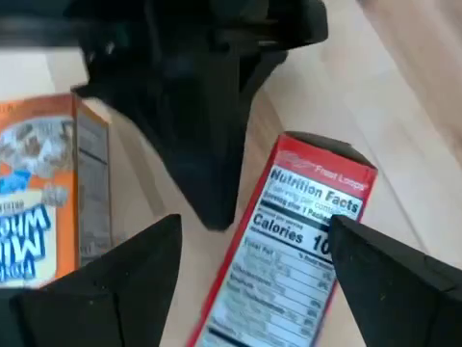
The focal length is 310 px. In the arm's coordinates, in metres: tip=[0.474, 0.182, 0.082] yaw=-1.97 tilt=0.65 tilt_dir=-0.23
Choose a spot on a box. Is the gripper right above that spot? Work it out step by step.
Box: pixel (26, 206)
Going straight down, the gripper lands at: (258, 229)
Error right in the picture ~ -0.117 m
Error up in the picture ~ 0.016 m
Picture right, in the arm's axes = (cos(yaw), sin(yaw)) = (cos(-1.97), sin(-1.97)) = (-0.389, -0.921)
Picture up, in the arm's axes = (-sin(yaw), cos(yaw)) = (0.921, -0.389)
Move = error right * picture right + error up * picture up = -0.117 * (-0.389, -0.921) + 0.016 * (0.921, -0.389) = (0.060, 0.102) m
Target = tip + move = (0.474, 0.182) + (0.060, 0.102) = (0.534, 0.284) m
Distance to move = sqrt(0.060**2 + 0.102**2) = 0.118 m
Lined up (within 0.02 m)? 0.118 >= 0.02, so no
